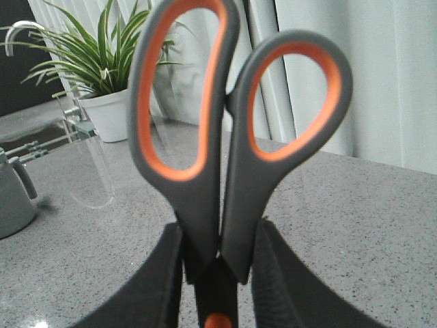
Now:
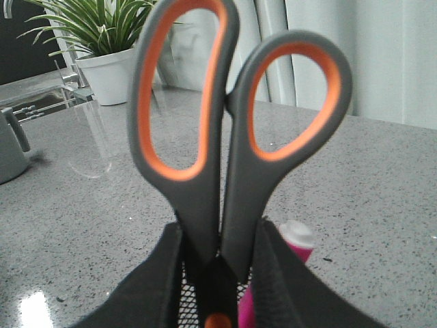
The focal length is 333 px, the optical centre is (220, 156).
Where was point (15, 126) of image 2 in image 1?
[21, 173]
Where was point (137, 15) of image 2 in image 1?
hidden
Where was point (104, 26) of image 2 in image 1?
[106, 69]
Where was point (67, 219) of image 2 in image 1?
[78, 278]
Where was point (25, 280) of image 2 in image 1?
out of view
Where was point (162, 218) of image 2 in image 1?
hidden
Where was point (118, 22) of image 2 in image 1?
[119, 63]
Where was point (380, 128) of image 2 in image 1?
[381, 172]
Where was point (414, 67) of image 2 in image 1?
[411, 115]
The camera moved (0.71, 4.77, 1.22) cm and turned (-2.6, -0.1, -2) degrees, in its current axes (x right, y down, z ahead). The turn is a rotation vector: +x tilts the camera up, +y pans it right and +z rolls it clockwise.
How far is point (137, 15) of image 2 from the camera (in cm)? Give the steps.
Match in image 1: hidden, so can't triangulate
Depth by eye ≈ 87.8 cm
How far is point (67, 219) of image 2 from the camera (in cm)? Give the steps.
Match in image 1: (78, 278)
Lens distortion: small
With the camera's turn undone = (78, 278) rotated by (2.6, 0.1, 2) degrees = (77, 256)
Parallax in y = 256 − 219 = 37 px
Pixels from centre = 256 − 156 = 100 px
Depth = (focal length × move down − pixels from centre × move ahead) / parallax = (333 × 4.77 − 100 × 1.22) / 37 = (1588.41 − 122) / 37 = 1466.41 / 37 = 39.6 cm
